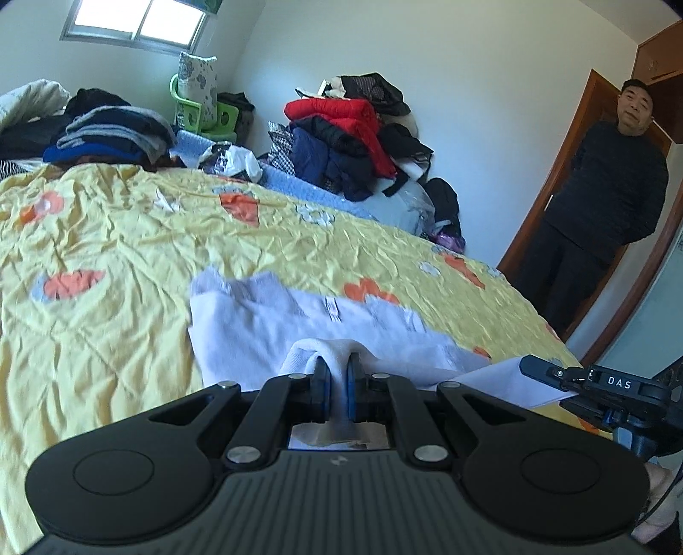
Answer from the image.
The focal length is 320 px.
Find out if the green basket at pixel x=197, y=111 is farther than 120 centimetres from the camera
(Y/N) Y
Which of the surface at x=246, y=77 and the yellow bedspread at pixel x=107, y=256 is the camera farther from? the surface at x=246, y=77
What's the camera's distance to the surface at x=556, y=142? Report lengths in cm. 165.9 centimetres
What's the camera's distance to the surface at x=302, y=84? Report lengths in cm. 208.8 centimetres
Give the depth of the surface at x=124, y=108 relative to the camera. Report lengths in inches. 20.2 inches
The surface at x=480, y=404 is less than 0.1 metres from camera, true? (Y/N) Y
